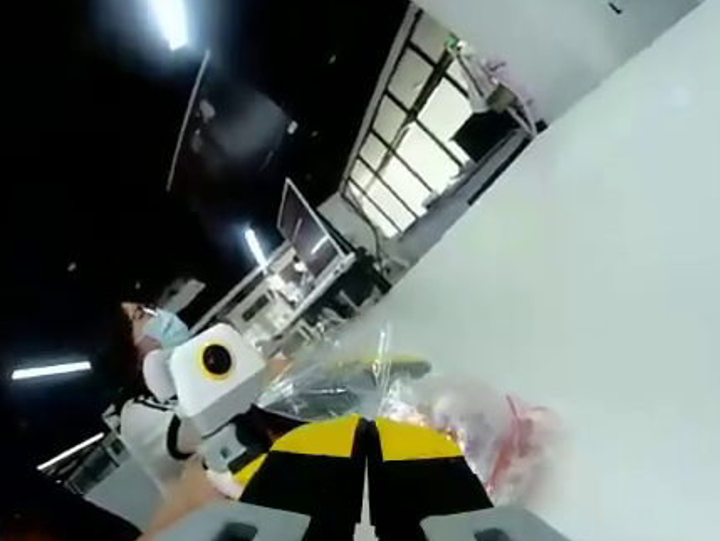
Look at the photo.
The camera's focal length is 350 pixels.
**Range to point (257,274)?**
235.5 in

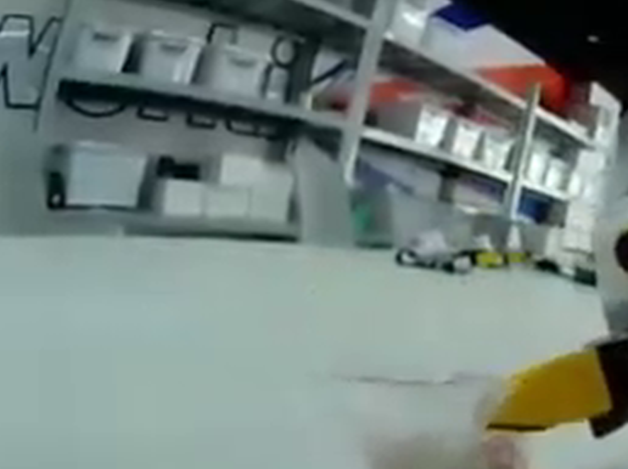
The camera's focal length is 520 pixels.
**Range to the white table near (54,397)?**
11.3 in

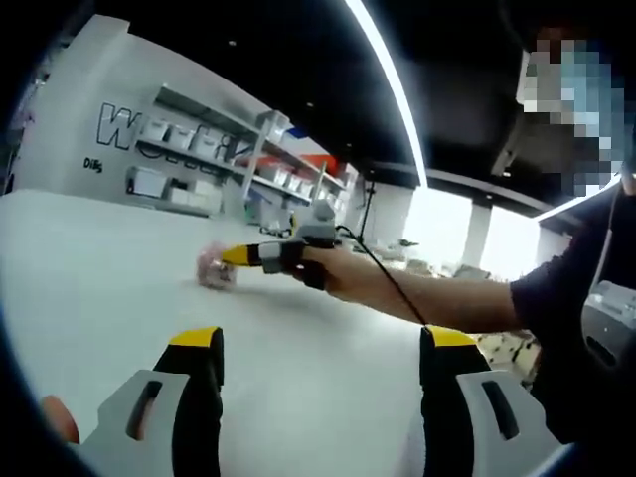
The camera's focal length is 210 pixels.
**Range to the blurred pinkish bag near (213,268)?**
12.0 in

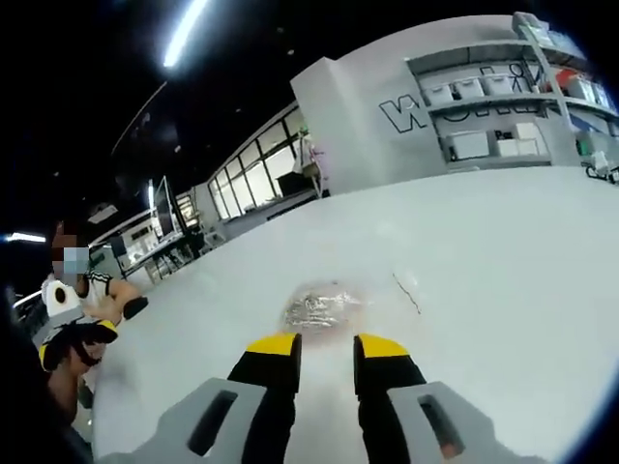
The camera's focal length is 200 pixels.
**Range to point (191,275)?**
21.2 in

